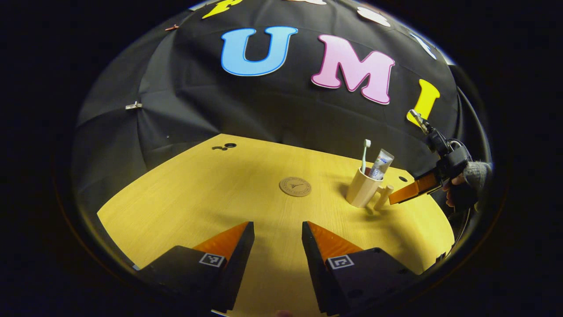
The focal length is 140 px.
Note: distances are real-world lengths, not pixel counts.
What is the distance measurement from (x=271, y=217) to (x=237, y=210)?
0.073 m

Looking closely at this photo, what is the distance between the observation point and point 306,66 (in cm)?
42.5

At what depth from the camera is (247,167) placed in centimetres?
43.6

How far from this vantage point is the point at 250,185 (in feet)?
1.173

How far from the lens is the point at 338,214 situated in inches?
11.49

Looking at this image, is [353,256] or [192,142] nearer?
[353,256]

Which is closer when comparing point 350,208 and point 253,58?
point 350,208

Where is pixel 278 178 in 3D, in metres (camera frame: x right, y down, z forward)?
(-0.008, 0.054, 0.411)

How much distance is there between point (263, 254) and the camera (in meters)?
0.183

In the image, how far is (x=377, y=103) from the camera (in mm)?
453

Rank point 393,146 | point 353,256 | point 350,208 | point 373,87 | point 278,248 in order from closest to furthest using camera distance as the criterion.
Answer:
point 353,256 < point 278,248 < point 350,208 < point 373,87 < point 393,146

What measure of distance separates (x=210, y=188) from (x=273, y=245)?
0.216 m

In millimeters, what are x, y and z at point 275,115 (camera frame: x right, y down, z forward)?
(-24, -235, 590)

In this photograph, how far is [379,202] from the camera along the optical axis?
0.298 meters

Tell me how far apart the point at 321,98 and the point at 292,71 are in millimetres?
175

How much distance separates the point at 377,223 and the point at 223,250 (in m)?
0.352

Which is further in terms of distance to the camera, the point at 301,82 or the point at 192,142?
the point at 192,142

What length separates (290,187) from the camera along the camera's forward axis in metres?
0.373

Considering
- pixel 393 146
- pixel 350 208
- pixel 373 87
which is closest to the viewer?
pixel 350 208

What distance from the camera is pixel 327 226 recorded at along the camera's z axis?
257 millimetres

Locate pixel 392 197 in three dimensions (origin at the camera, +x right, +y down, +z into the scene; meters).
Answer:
(0.261, 0.093, 0.243)

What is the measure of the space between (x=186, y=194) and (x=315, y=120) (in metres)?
0.565

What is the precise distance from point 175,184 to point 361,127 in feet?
2.403
